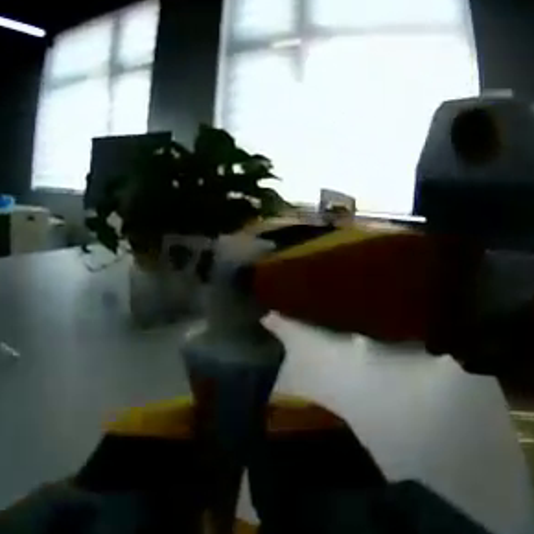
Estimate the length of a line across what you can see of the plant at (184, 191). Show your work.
True size ≈ 40.1 cm
Opposite edges: (91, 230), (267, 158)
Size in pixels = sqrt((267 - 91)^2 + (230 - 158)^2) = 190 px
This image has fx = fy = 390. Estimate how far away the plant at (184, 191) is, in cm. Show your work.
Depth = focal length * true size / size in pixels = 390 * 40.1 / 190 = 82.3 cm
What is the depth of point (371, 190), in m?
2.21
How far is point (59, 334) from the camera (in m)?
0.51
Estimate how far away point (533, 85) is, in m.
1.63
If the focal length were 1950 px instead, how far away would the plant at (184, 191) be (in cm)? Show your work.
Depth = focal length * true size / size in pixels = 1950 * 40.1 / 190 = 411.6 cm
